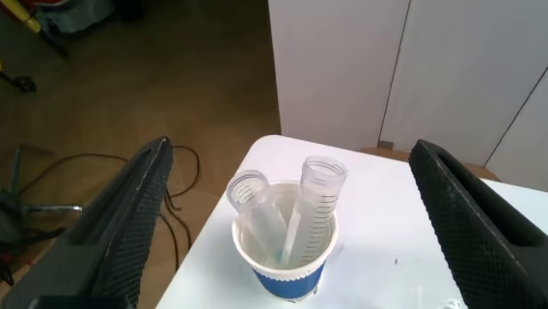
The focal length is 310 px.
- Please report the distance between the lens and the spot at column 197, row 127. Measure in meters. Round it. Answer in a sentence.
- The camera is separated from the spot at column 197, row 127 by 1.6 meters.
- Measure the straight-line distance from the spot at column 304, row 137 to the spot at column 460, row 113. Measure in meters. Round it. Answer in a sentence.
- The distance separating the spot at column 304, row 137 and the spot at column 460, row 113 is roughly 0.6 meters.
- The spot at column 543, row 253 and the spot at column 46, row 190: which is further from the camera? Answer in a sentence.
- Of the pair the spot at column 543, row 253 and the spot at column 46, row 190, the one farther out is the spot at column 46, row 190.
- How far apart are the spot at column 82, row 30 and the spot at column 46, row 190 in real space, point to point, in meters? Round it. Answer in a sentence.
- The spot at column 82, row 30 and the spot at column 46, row 190 are 1.7 meters apart.
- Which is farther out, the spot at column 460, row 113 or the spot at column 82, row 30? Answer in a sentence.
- Given the spot at column 460, row 113 and the spot at column 82, row 30, the farther one from the lens is the spot at column 82, row 30.
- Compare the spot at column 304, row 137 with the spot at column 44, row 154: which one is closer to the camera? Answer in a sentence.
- Looking at the spot at column 304, row 137 and the spot at column 44, row 154, the camera sits closer to the spot at column 304, row 137.
